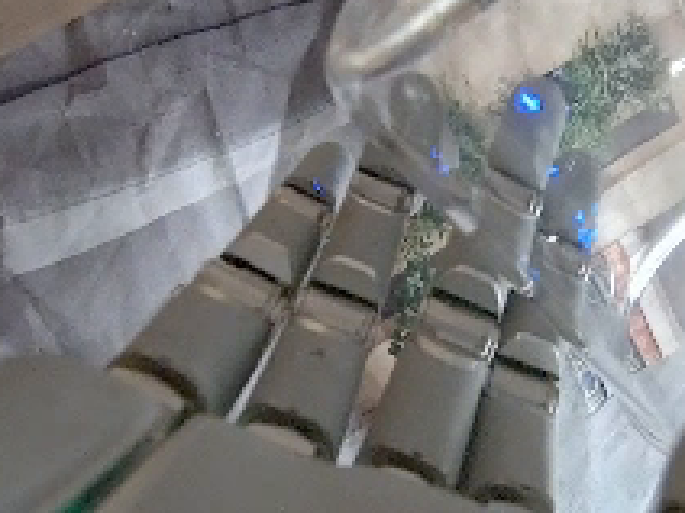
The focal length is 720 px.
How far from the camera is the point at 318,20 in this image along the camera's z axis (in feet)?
2.173

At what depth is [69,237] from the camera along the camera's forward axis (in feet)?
1.966

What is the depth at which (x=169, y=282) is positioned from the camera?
624 mm

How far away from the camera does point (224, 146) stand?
2.123 feet
